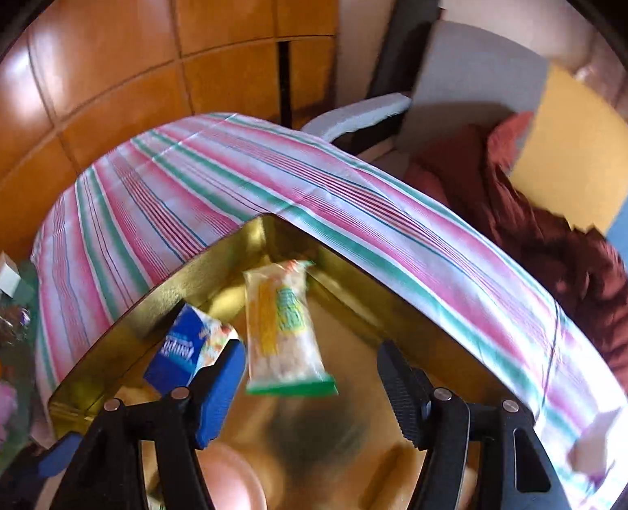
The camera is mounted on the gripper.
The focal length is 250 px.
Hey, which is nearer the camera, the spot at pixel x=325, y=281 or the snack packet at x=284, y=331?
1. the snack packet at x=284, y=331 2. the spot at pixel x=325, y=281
1. the snack packet at x=284, y=331
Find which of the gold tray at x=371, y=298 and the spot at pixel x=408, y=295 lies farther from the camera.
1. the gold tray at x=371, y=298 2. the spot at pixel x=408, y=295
2. the spot at pixel x=408, y=295
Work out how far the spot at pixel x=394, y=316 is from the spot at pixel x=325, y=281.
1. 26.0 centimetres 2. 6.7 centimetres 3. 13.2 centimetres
2. 6.7 centimetres
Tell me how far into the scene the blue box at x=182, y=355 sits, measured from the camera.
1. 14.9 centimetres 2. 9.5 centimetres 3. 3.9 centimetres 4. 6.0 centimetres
1. 14.9 centimetres
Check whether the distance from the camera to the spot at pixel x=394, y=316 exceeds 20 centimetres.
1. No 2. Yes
1. No
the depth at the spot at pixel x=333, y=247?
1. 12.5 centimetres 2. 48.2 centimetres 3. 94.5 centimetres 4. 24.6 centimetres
4. 24.6 centimetres
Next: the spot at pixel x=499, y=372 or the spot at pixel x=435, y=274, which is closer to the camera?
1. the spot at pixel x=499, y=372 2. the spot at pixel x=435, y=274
1. the spot at pixel x=499, y=372
